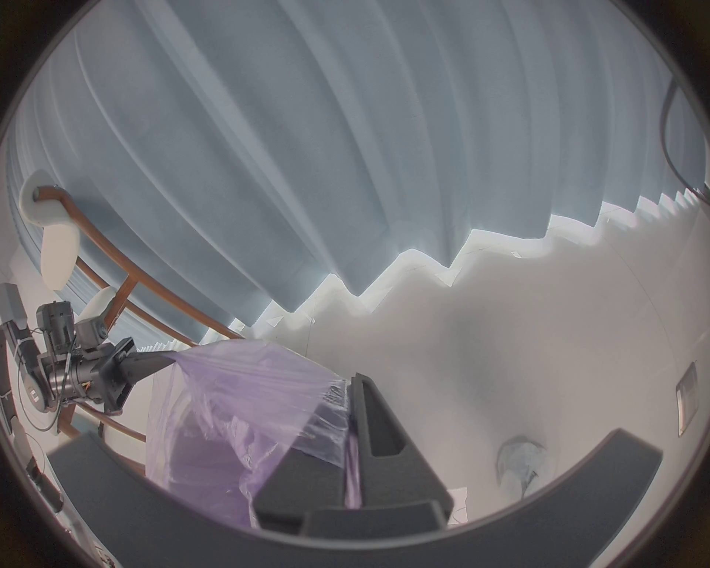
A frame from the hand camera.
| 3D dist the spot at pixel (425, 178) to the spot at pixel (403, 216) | 5 inches |
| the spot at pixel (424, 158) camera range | 10 inches |
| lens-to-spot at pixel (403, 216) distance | 15 inches |
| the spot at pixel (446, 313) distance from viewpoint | 14 inches |
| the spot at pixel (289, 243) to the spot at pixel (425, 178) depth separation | 6 inches |
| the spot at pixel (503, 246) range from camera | 15 inches |
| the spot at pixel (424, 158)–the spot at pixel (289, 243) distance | 13 inches |
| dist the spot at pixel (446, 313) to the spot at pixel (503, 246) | 9 inches |
